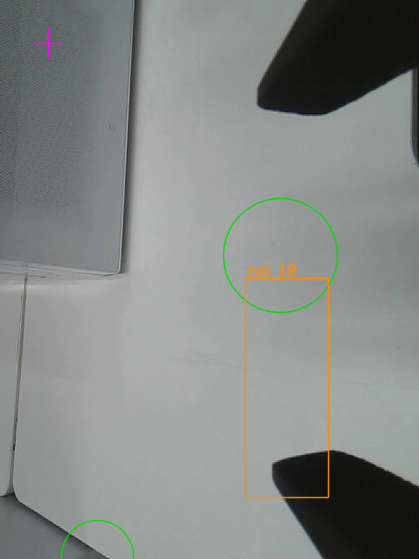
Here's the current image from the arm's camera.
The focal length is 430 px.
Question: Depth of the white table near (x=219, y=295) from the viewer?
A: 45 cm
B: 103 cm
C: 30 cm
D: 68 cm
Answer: A: 45 cm

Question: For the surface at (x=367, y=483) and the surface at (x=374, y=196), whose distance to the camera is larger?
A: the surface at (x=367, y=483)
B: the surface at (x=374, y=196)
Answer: B: the surface at (x=374, y=196)

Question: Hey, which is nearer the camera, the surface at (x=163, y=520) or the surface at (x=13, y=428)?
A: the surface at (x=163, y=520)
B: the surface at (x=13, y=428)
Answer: A: the surface at (x=163, y=520)

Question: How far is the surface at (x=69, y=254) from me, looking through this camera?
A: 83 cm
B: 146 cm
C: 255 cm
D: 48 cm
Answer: D: 48 cm

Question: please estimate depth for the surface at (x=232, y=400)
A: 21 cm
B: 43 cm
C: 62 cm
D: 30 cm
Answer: B: 43 cm

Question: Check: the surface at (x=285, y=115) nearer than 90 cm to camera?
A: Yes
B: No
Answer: A: Yes

